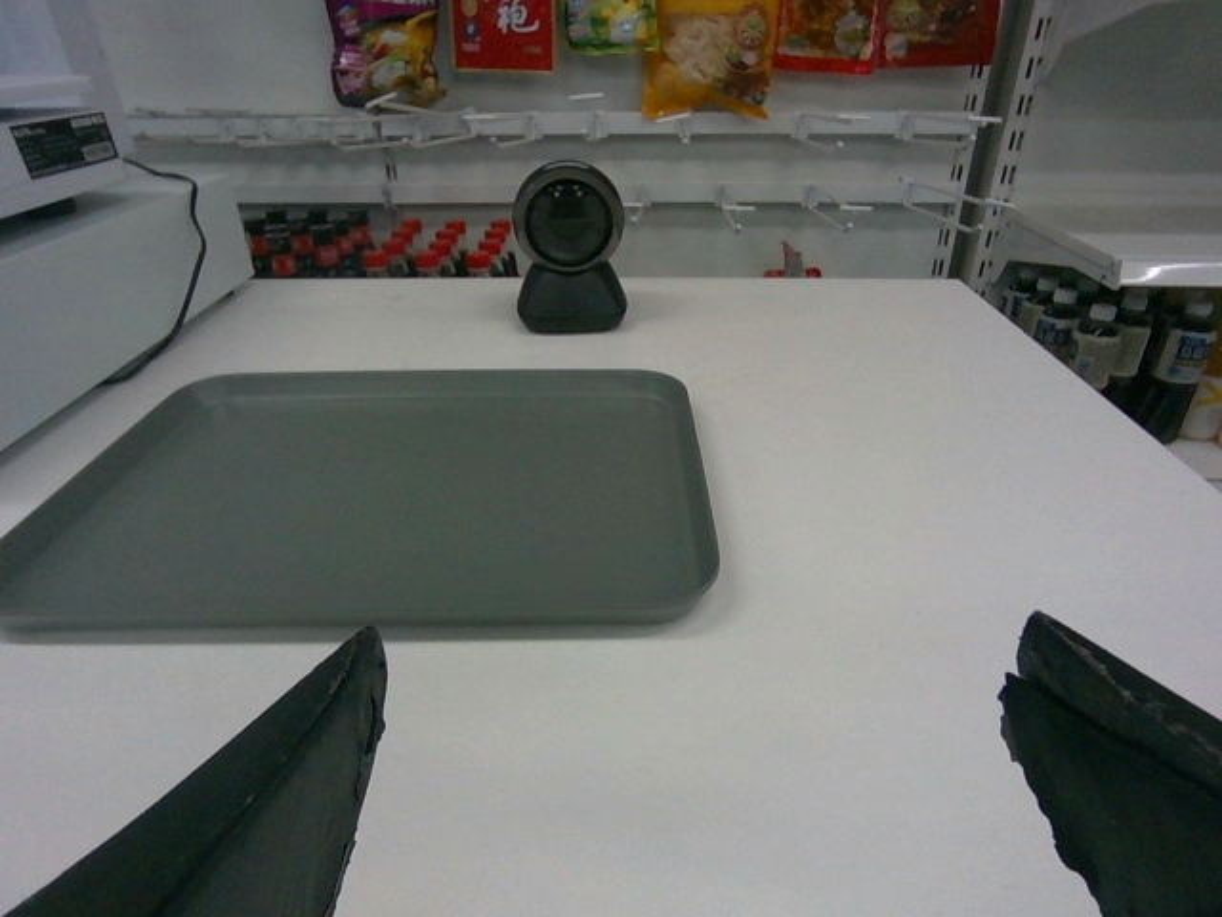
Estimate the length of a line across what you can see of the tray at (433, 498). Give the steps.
Actual size ≈ 34.9 cm
Opposite edges: (45, 501), (708, 496)
Apparent size = √((708 − 45)² + (501 − 496)²) = 663 px
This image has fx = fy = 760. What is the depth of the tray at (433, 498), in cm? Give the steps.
Depth = focal length × actual size / apparent size = 760 × 34.9 / 663 = 40.0 cm
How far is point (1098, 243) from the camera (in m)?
0.95
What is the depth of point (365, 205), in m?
1.23
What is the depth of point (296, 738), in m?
0.08
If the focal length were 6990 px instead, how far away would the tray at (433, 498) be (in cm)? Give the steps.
Depth = focal length × actual size / apparent size = 6990 × 34.9 / 663 = 368.0 cm
